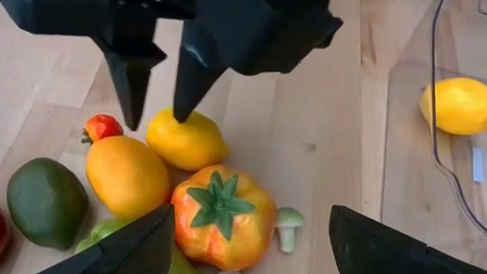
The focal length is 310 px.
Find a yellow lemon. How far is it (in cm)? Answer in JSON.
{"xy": [195, 132], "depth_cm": 25.7}
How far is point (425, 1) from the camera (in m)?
0.418
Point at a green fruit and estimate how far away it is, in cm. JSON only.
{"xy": [47, 201], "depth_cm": 22.7}
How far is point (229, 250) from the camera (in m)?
0.212
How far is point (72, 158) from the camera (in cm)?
28.9
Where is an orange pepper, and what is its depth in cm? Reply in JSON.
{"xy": [219, 219], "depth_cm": 21.3}
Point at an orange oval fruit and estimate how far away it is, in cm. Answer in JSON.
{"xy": [128, 175], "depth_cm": 23.0}
